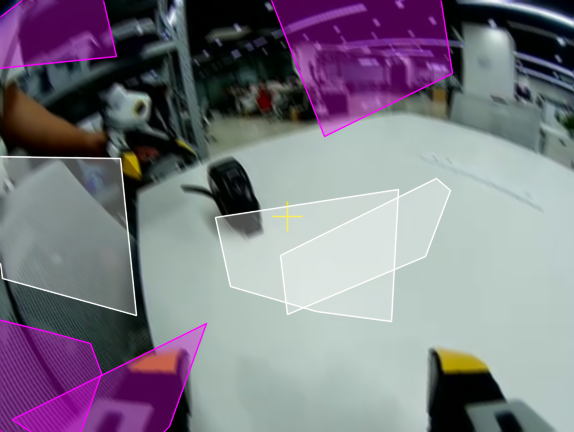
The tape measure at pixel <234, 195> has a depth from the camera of thirty-one centimetres.
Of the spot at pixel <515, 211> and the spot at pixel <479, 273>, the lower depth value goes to the spot at pixel <479, 273>.
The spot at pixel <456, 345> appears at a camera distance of fourteen centimetres.
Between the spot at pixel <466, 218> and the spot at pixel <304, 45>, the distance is six hundred seventy-seven centimetres.
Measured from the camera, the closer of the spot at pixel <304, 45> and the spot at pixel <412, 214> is the spot at pixel <412, 214>.
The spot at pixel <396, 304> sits nineteen centimetres from the camera.
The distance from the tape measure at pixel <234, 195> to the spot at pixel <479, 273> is thirty centimetres.
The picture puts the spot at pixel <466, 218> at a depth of twenty-eight centimetres.
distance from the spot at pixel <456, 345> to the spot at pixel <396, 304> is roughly seven centimetres
